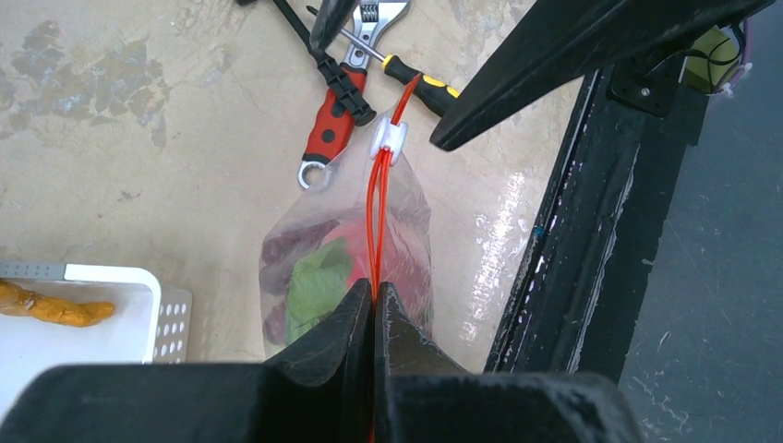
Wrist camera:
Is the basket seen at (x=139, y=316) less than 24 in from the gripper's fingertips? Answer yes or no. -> Yes
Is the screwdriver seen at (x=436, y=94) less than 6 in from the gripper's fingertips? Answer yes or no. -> No
